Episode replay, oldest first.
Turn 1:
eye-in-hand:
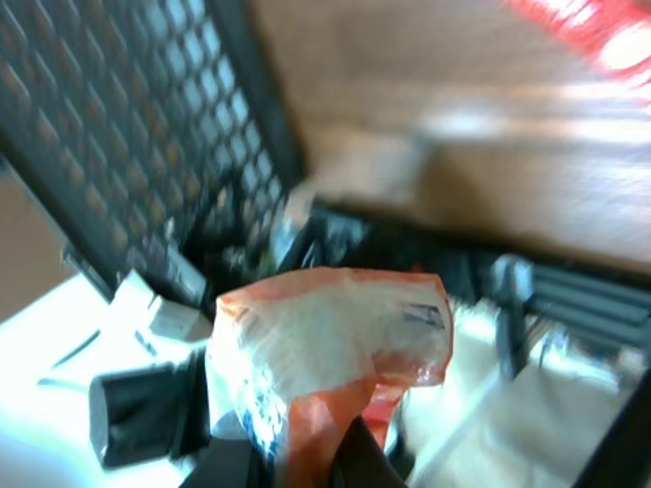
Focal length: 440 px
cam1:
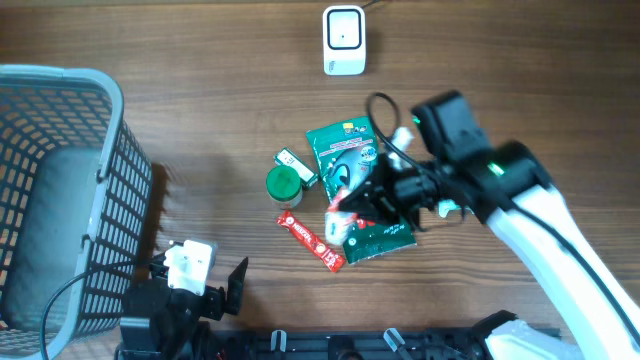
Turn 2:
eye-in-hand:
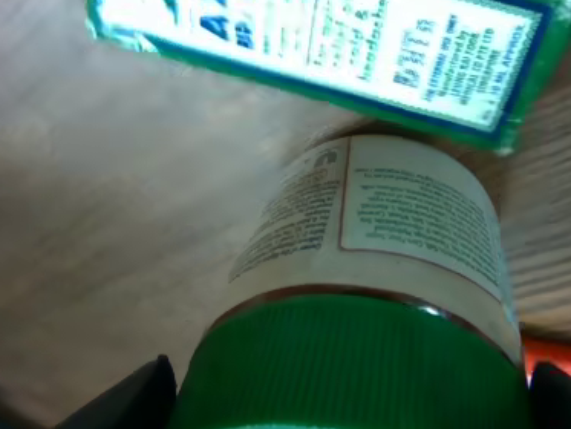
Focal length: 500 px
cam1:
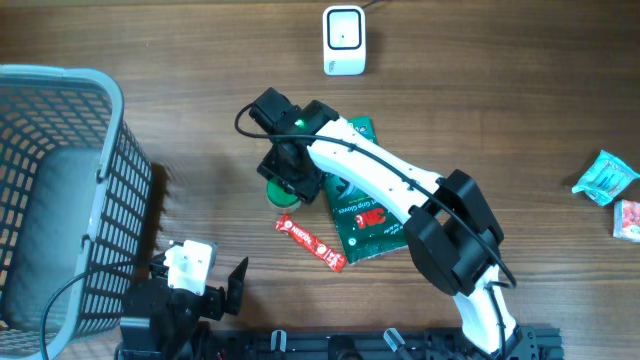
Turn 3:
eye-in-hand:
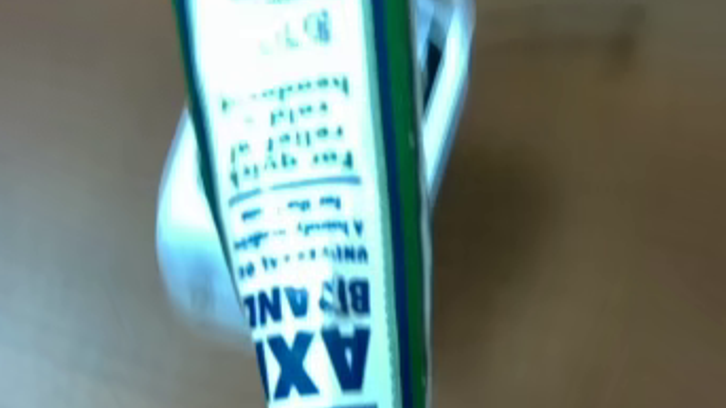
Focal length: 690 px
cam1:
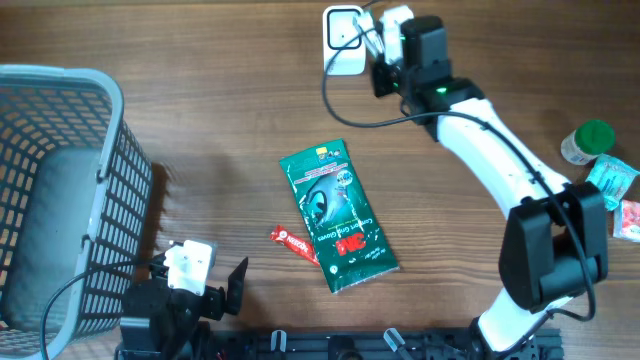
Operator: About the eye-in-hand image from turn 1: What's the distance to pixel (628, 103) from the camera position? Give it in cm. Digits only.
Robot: 24.7
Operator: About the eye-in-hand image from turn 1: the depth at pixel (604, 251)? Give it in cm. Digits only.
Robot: 30.9
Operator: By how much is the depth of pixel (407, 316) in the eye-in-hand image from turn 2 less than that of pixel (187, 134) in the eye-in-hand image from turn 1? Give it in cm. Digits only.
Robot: 36.2
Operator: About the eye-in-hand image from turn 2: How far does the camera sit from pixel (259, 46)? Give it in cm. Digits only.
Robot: 10.2
